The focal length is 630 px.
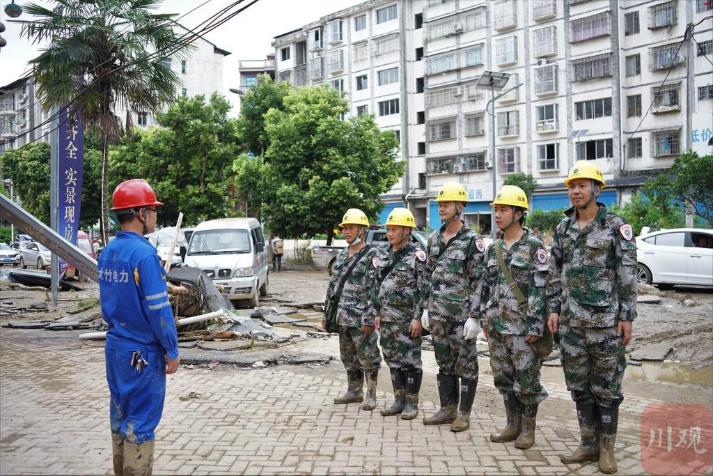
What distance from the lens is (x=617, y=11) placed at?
34938mm

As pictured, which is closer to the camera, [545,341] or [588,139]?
[545,341]

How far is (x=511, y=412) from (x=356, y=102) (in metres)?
45.8

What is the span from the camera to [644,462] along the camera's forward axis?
467 cm

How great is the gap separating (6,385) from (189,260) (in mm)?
7445

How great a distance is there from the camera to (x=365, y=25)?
48562 mm

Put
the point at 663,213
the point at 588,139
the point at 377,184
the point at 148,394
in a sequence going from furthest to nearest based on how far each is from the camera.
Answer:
the point at 588,139 → the point at 377,184 → the point at 663,213 → the point at 148,394

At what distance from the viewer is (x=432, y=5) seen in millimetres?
44000

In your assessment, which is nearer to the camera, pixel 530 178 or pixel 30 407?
pixel 30 407

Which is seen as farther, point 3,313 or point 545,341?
point 3,313

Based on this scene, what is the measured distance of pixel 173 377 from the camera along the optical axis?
308 inches

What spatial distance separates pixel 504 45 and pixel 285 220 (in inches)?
835

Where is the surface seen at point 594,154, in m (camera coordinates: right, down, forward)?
(13.54, -4.76, 36.16)

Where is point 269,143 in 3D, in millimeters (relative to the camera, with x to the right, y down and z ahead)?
(-4430, -4800, 32188)

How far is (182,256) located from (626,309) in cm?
1311

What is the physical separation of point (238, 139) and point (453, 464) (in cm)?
3032

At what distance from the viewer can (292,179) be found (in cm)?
2733

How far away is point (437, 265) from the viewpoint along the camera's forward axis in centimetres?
562

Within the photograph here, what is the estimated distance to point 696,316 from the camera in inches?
495

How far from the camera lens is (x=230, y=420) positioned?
5945 millimetres

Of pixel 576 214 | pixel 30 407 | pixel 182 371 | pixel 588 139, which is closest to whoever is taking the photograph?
pixel 576 214

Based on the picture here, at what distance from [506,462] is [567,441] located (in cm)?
78

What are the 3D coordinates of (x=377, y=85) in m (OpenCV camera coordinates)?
(1.60, -11.49, 47.84)
